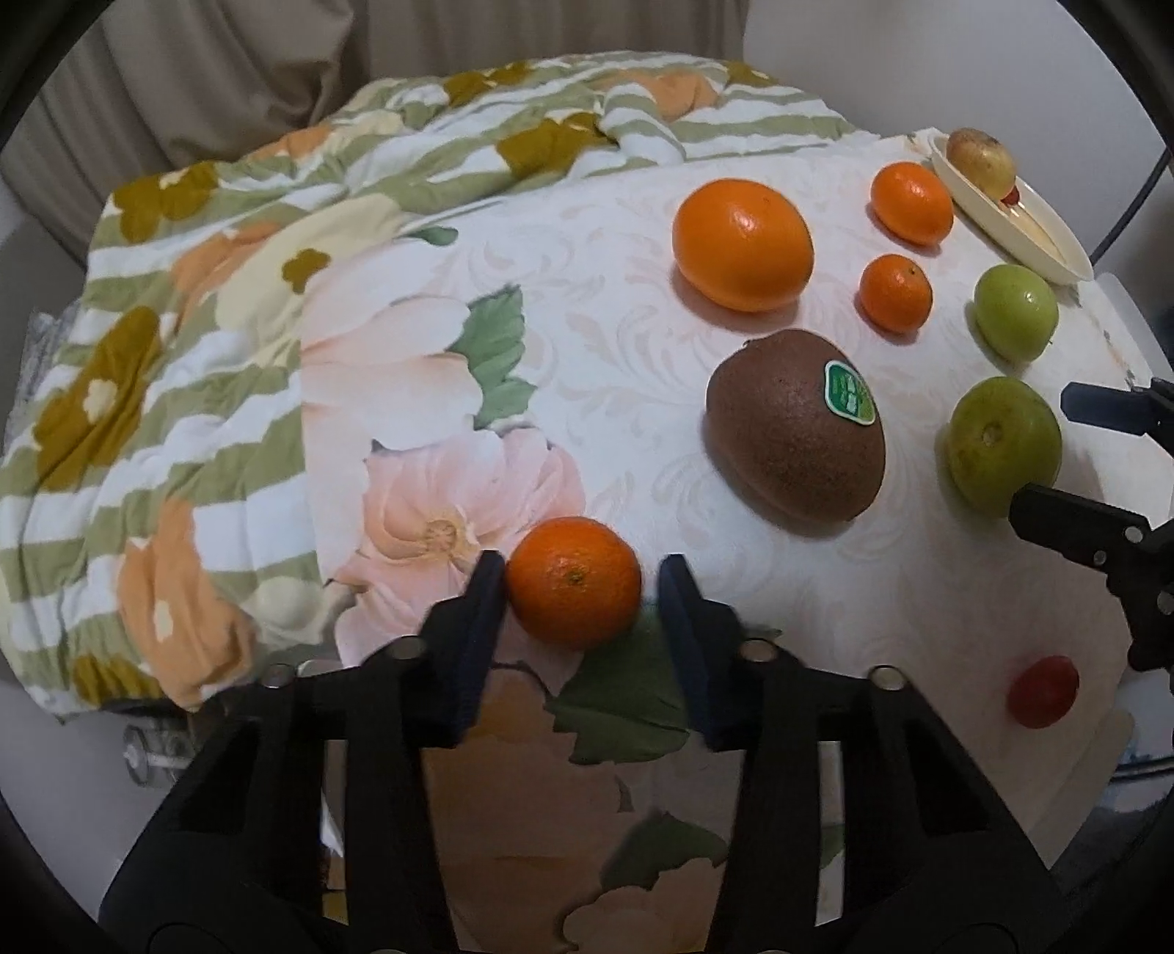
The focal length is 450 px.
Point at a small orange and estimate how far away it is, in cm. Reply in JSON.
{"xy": [572, 577], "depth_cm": 10.3}
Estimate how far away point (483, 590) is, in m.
0.10
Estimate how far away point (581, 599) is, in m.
0.10
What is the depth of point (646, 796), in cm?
10.1
